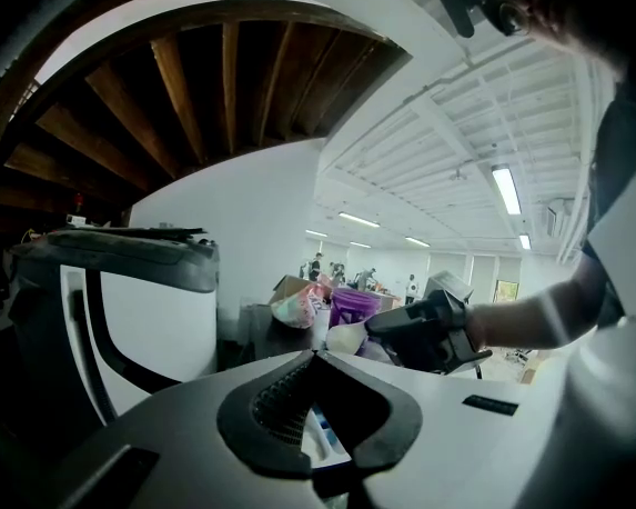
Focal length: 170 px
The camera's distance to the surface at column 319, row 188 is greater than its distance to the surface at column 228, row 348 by 1.76 m.
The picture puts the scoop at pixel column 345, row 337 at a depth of 0.21 m.
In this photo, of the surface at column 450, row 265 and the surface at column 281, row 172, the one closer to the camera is the surface at column 281, row 172.
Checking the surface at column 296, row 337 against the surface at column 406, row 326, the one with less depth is the surface at column 406, row 326.
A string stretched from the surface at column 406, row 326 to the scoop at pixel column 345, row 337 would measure 0.09 m.
